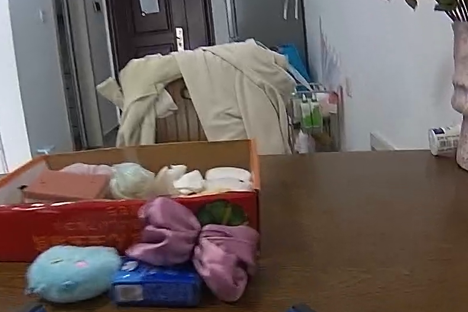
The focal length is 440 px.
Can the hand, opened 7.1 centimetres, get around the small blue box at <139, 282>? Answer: Yes.
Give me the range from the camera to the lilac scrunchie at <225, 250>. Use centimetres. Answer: Roughly 34.8 centimetres.
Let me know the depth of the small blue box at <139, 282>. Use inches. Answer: Roughly 14.0 inches.
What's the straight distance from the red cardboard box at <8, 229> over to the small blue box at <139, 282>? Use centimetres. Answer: Roughly 18.1 centimetres.
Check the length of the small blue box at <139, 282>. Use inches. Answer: Roughly 2.9 inches.
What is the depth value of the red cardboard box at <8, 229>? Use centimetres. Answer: Roughly 45.1 centimetres.
